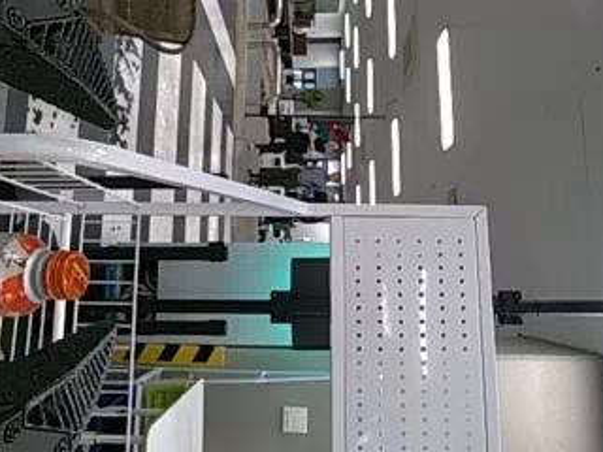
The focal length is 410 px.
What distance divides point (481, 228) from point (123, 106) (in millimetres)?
2706

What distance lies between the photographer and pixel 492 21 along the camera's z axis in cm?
348.0

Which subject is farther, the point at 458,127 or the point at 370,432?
the point at 458,127

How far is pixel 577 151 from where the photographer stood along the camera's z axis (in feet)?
7.81

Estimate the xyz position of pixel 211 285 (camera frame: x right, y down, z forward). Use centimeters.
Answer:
(-49.8, 32.8, 223.1)

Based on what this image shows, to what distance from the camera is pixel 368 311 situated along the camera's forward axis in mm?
493

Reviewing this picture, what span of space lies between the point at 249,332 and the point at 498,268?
2.02 metres

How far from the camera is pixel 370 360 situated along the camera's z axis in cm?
48.6

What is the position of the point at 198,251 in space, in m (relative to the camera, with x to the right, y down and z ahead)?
(-0.433, 0.107, 1.688)

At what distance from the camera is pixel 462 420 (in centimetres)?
48.1

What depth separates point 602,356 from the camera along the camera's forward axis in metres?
2.07

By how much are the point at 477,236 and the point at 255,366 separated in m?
1.84

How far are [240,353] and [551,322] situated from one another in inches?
71.98

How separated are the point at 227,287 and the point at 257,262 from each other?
213 millimetres

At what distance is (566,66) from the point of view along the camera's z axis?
2.53 m

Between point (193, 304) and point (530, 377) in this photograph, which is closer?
point (193, 304)

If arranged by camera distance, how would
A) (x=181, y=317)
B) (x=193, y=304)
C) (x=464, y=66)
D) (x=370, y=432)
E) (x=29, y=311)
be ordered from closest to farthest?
(x=29, y=311) < (x=370, y=432) < (x=193, y=304) < (x=181, y=317) < (x=464, y=66)

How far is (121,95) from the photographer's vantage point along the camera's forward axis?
2.65 meters

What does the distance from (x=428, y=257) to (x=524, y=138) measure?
9.395 ft

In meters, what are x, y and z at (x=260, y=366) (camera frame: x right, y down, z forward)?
(-0.216, 0.736, 2.129)

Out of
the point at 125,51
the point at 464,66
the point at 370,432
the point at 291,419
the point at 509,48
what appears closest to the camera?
the point at 370,432

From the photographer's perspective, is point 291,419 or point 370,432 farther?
point 291,419

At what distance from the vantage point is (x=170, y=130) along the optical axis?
3595mm
